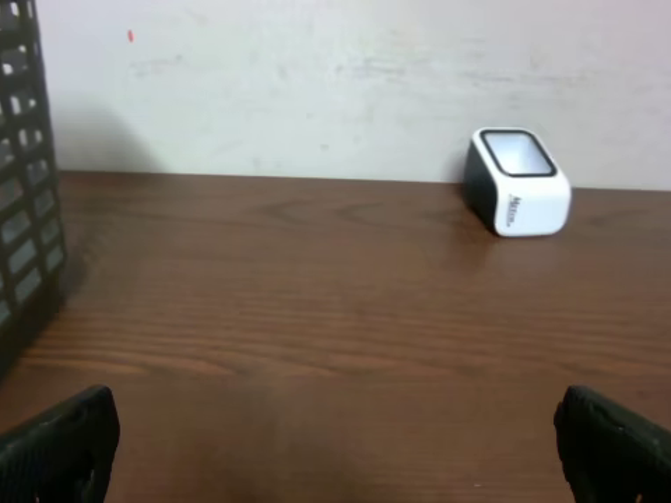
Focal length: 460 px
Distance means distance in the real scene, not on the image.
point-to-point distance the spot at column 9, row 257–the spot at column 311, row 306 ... 21.3 cm
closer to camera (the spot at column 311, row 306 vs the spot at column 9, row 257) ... the spot at column 9, row 257
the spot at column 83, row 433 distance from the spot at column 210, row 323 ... 28.0 cm
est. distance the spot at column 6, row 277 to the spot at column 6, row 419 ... 8.7 cm
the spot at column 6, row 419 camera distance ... 27.3 cm
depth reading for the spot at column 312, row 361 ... 32.9 cm
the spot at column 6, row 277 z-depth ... 27.3 cm
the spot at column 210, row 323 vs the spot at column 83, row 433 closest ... the spot at column 83, row 433
